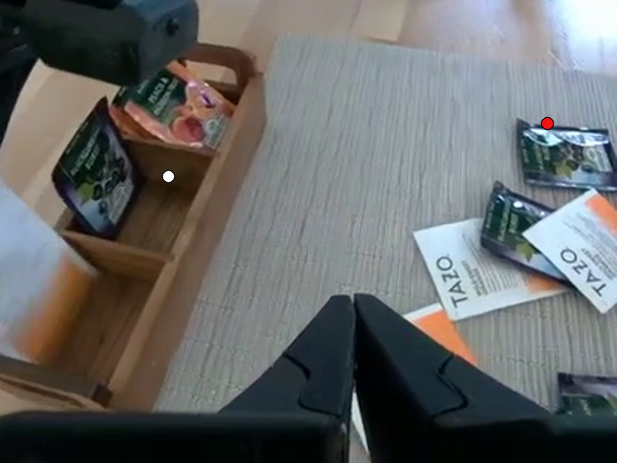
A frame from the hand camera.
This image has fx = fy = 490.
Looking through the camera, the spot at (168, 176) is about 33.3 cm away.
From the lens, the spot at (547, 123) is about 39.6 cm away.
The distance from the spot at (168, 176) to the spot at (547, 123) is 30.3 cm.
